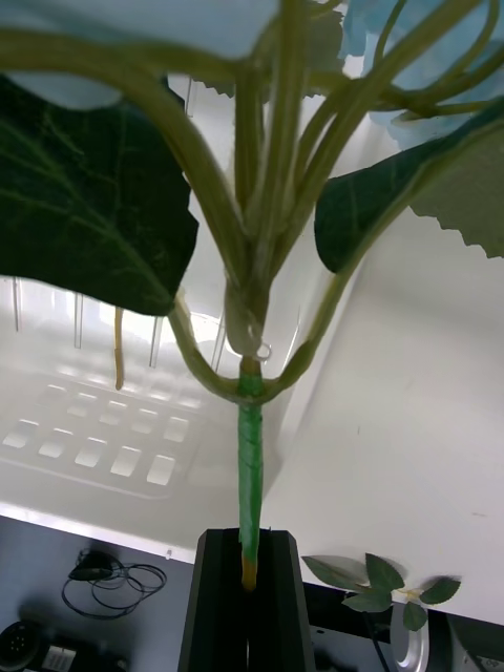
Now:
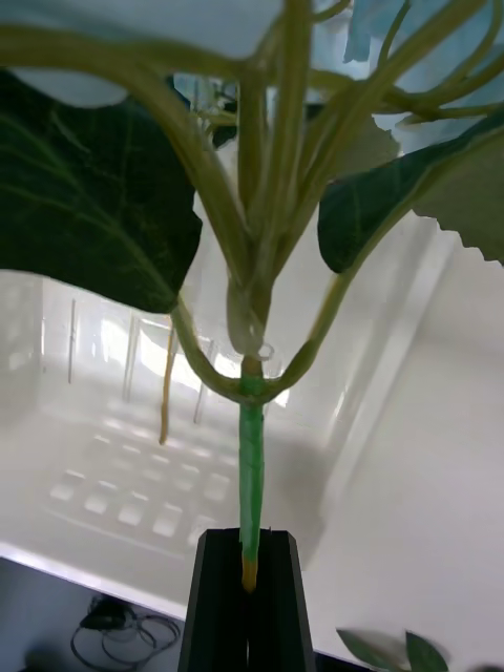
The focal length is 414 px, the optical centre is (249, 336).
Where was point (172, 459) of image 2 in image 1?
[130, 403]
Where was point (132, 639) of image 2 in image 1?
[121, 587]
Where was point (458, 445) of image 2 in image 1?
[410, 376]
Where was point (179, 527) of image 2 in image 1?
[137, 467]
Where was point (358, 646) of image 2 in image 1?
[322, 569]
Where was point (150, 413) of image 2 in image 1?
[104, 358]
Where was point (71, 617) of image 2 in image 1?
[60, 571]
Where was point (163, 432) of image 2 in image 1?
[118, 377]
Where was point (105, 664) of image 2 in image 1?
[97, 610]
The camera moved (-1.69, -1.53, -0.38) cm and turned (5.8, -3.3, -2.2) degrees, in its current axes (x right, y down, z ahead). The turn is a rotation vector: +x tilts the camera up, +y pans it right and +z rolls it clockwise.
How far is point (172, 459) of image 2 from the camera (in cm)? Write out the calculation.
Match in image 1: (130, 403)
Lens distortion: small
Without the rotation = (130, 403) rotated by (-5.8, 3.3, 2.2) degrees = (150, 441)
Parallax in x = 150 - 172 = -22 px
Pixels from centre = 150 - 249 = -99 px
Depth = (focal length × move right - pixels from centre × move ahead) / parallax = (414 × (-1.69) - (-99) × (-0.38)) / (-22) = (-699.66 - 37.62) / (-22) = -737.28 / (-22) = 33.5 cm
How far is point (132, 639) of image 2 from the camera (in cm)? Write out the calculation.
Match in image 1: (121, 587)
Lens distortion: too large to triangulate
Depth ≈ 183.0 cm
